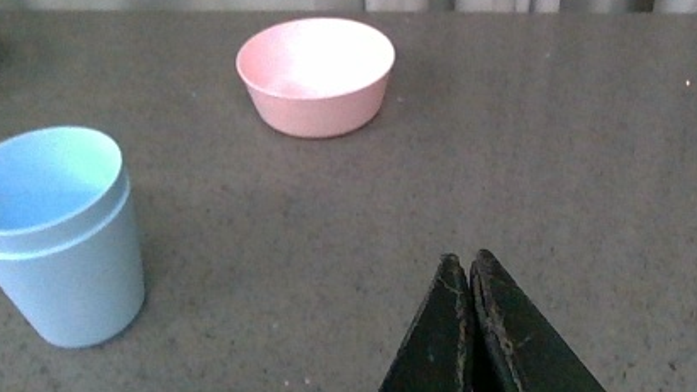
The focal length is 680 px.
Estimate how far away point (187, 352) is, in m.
0.350
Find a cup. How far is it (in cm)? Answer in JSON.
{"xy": [39, 246], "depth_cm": 29.8}
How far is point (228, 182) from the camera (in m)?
0.463
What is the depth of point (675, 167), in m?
0.480
